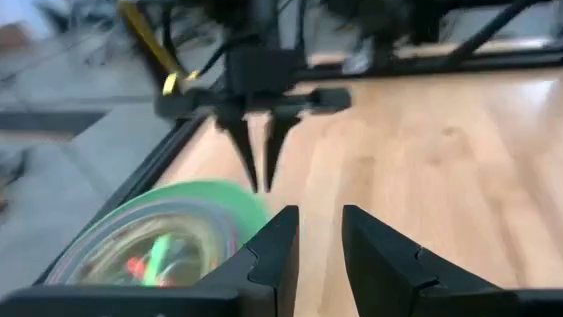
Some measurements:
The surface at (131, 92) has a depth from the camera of 3340 millimeters.
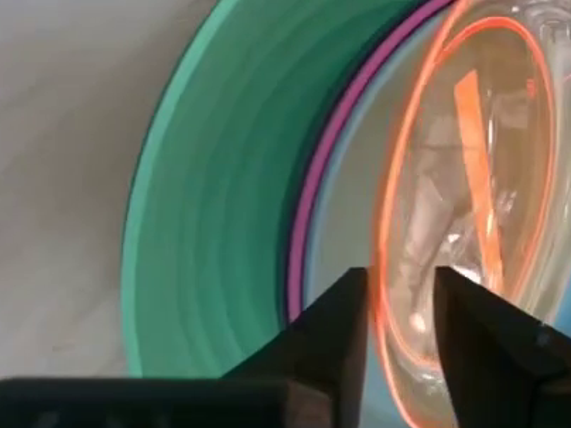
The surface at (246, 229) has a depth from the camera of 144 millimeters.
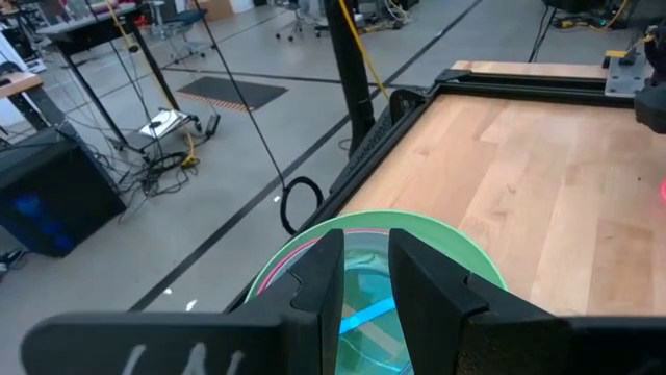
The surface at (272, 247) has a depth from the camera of 1661 millimeters.
